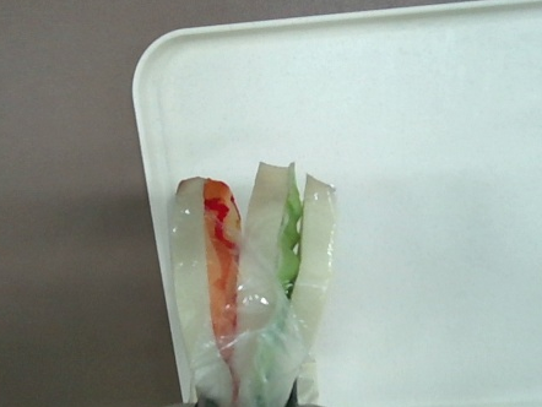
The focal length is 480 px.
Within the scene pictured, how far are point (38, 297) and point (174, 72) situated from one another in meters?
0.17

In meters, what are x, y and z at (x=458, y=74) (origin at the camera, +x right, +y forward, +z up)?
(0.104, 0.264, 0.072)

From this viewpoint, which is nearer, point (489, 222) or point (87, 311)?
point (489, 222)

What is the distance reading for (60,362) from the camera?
320 millimetres

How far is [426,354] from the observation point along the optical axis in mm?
296

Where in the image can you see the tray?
(484, 177)

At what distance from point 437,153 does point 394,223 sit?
0.05m

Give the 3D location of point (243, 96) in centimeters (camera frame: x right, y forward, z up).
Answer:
(-1.5, 27.5, 6.1)

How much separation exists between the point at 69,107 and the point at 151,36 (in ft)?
0.21

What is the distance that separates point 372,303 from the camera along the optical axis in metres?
0.29

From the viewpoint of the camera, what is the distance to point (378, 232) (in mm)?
284

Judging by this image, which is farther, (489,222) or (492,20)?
(489,222)

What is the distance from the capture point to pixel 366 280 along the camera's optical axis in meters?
0.29

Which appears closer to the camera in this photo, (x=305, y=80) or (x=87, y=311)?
(x=305, y=80)

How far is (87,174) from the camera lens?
29.4 centimetres

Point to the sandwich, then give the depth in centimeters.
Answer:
(249, 298), 13.5 centimeters

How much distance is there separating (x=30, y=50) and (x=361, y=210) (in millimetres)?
212

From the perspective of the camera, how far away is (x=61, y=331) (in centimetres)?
31.6

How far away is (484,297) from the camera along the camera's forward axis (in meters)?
0.29
